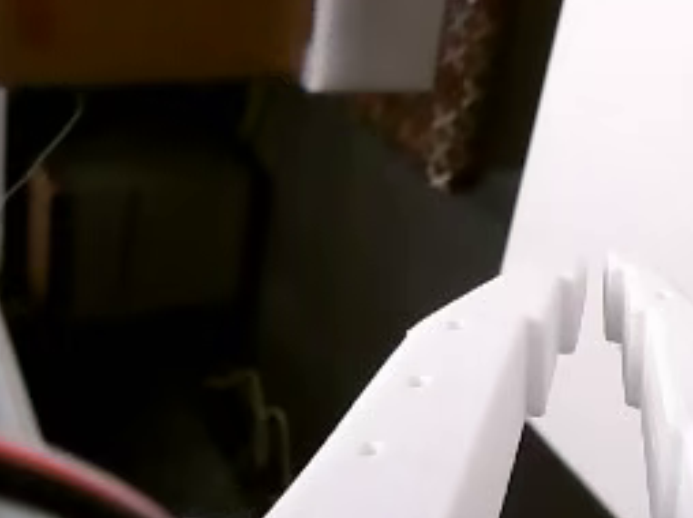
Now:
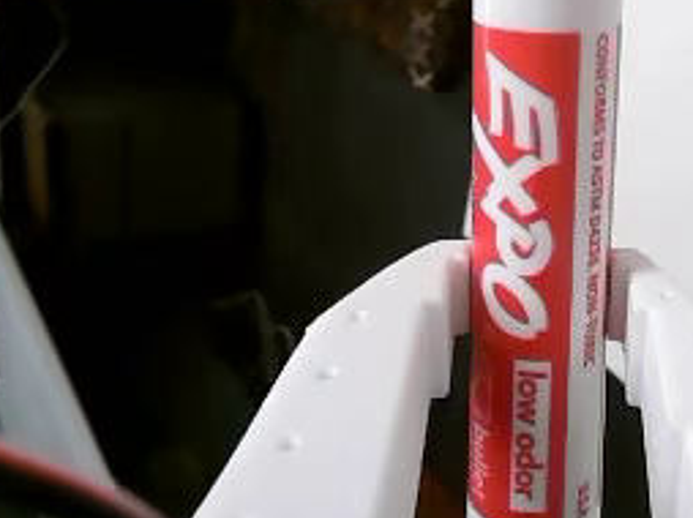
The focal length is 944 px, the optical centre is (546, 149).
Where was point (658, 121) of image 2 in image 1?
out of view
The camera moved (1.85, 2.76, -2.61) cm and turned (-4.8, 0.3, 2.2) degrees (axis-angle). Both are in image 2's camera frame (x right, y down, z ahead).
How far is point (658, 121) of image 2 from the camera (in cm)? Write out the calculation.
Same point in image 1: out of view, so can't triangulate
Estimated depth: about 45.8 cm
